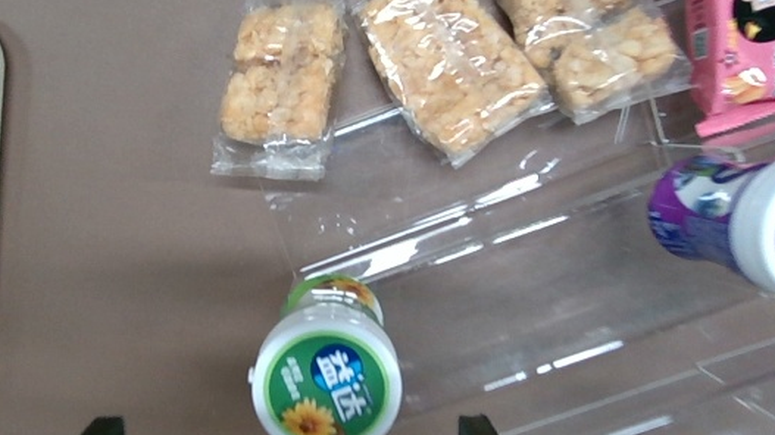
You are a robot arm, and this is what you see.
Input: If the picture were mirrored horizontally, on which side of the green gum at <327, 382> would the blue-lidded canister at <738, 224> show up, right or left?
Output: Left.
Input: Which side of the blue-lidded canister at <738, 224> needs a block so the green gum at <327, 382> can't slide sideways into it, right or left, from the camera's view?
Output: Left.
